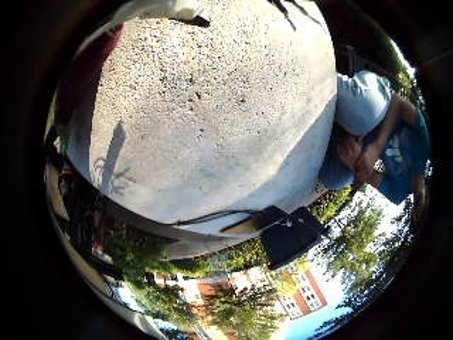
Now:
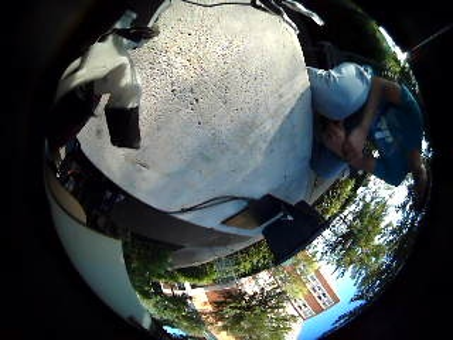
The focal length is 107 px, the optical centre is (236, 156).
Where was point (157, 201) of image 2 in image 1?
[151, 213]
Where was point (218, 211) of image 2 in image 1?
[218, 222]
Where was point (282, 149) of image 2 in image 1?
[297, 161]
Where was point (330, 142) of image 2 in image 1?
[345, 155]
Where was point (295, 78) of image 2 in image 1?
[325, 81]
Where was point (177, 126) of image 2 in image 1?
[170, 134]
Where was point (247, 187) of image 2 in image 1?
[252, 201]
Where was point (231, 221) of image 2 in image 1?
[231, 230]
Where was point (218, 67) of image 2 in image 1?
[236, 49]
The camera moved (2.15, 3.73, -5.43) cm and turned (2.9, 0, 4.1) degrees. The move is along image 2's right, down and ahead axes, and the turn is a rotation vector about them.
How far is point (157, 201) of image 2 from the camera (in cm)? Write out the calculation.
Match in image 1: (151, 213)
Lens distortion: too large to triangulate
Estimated depth ≈ 24.5 cm
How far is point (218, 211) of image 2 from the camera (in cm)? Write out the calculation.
Match in image 1: (218, 222)
Lens distortion: too large to triangulate
Estimated depth ≈ 36.8 cm
